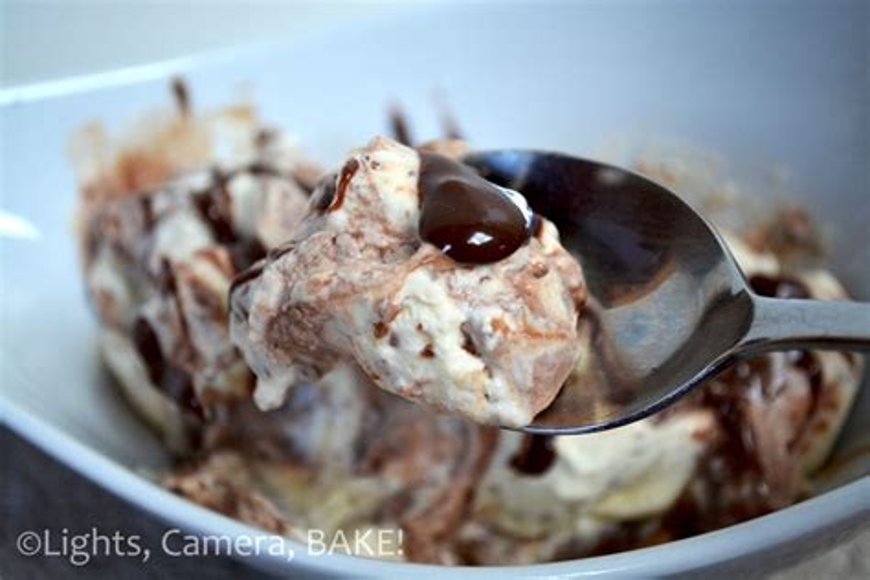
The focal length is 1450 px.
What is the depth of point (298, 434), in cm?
24.0
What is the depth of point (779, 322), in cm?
19.8
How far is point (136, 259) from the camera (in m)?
0.262
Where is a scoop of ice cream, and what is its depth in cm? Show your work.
Pixel: (415, 292)
Endpoints: (246, 274), (577, 311)
Span in the image = sqrt((577 - 246)**2 + (311 - 274)**2) = 333 px
Physical span ~ 4.4 cm
Distance from the camera = focal length * physical span / span in the image = 1450 * 4.4 / 333 = 19.2 cm
